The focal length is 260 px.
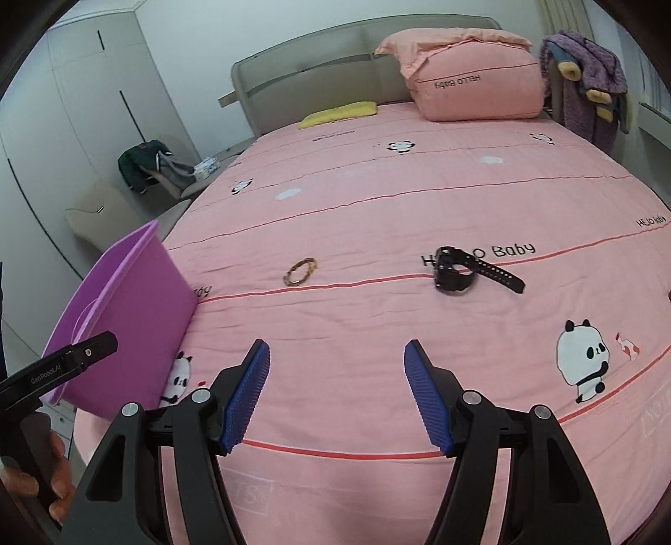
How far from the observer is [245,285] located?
17.86 inches

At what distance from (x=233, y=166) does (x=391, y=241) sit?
1.110 metres

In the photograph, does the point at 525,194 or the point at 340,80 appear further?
the point at 340,80

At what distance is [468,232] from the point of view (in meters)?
0.392

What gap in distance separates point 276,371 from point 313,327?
0.078m

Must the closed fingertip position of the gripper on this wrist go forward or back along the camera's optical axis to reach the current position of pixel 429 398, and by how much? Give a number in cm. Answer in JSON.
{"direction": "back", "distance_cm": 4.8}

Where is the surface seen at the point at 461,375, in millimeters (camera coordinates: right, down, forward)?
(133, 96, 243)

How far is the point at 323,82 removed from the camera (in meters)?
1.256

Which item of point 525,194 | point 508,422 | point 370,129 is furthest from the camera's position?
point 370,129

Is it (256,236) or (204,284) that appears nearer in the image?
(204,284)

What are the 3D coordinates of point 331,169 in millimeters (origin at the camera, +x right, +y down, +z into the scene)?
(-17, -354, 730)

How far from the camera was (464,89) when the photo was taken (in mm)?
695

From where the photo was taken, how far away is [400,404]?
240mm

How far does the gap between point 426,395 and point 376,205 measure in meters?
0.486

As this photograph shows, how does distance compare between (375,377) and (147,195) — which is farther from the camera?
(147,195)

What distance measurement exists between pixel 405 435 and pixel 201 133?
2438 millimetres

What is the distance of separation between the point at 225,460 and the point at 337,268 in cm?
33.1

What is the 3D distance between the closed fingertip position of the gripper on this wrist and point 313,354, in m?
0.197

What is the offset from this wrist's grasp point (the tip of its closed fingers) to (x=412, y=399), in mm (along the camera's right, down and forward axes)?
(76, 80, 111)

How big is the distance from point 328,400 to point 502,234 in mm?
374

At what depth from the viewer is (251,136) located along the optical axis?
1.743 metres

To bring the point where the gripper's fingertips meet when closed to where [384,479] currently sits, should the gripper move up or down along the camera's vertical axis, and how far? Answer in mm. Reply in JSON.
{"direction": "down", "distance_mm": 145}

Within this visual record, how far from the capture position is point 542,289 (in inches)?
10.96

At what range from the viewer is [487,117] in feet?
2.612

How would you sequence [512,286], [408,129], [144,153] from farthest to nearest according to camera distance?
1. [144,153]
2. [408,129]
3. [512,286]

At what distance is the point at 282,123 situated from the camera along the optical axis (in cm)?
150.1

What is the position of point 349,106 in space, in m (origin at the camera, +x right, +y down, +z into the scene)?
(0.076, -1.088, 1.287)
